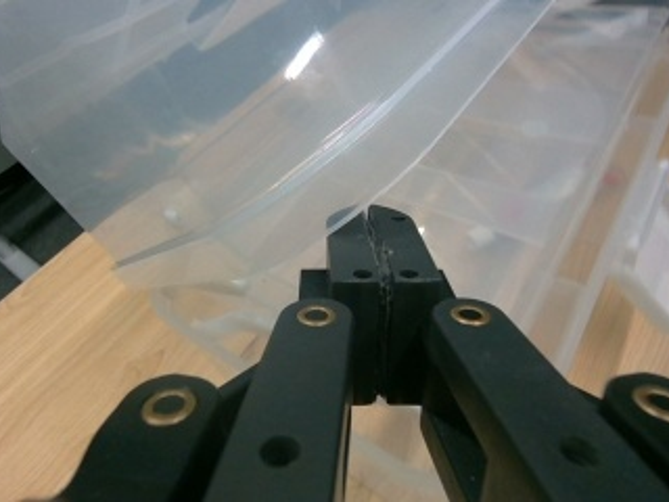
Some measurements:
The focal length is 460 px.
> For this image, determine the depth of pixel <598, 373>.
around 25.5 cm
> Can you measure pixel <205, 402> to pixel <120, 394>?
around 28.7 cm
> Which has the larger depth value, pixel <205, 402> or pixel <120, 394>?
pixel <120, 394>
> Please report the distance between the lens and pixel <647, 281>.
around 20.3 cm
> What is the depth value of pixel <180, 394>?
around 6.2 cm
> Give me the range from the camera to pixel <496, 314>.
around 7.9 cm
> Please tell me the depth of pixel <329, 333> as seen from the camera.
around 7.4 cm
